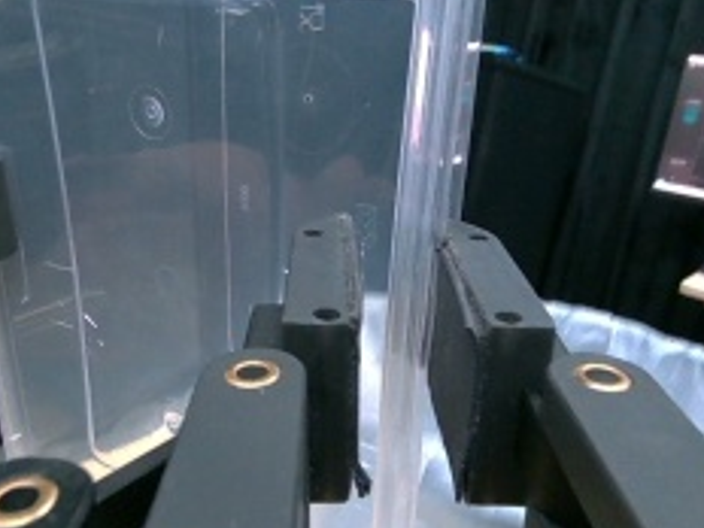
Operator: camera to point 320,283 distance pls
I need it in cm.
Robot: 9 cm
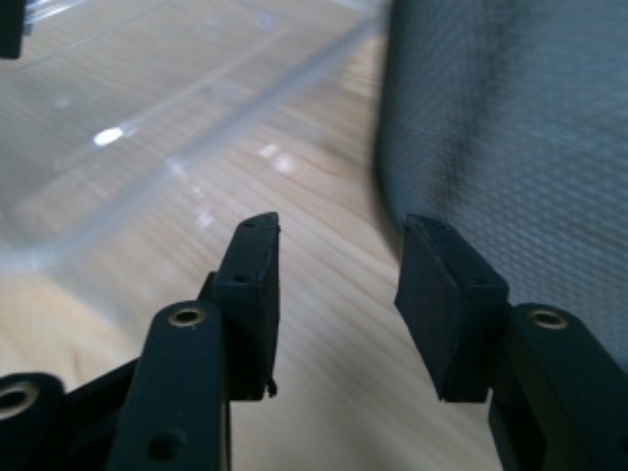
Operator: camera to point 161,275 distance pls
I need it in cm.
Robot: 17 cm
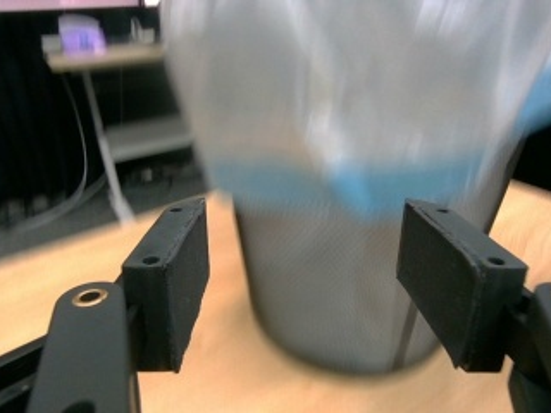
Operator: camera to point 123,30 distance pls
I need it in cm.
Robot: 157 cm
